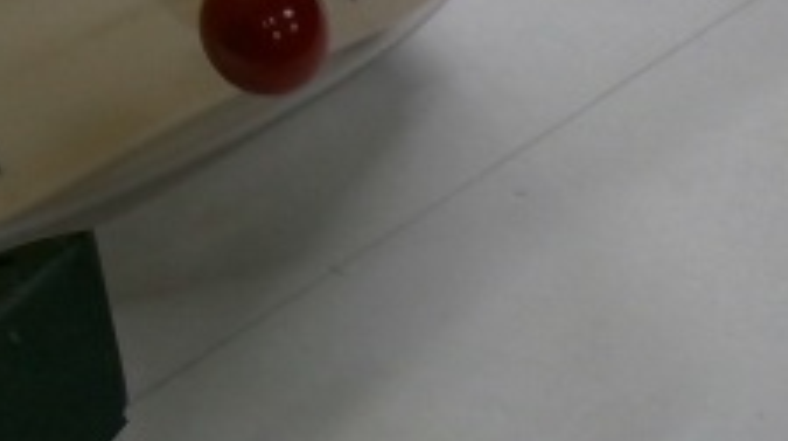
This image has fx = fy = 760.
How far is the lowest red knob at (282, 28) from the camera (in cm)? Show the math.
True size ≈ 1.7 cm
Edge pixels: (201, 28), (327, 28)
Size in the image = 327 - 201 = 126 px
Depth = focal length · true size / size in the image = 760 · 1.7 / 126 = 10.3 cm
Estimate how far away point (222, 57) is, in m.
0.10
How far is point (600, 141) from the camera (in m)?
0.17
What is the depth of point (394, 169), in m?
0.16
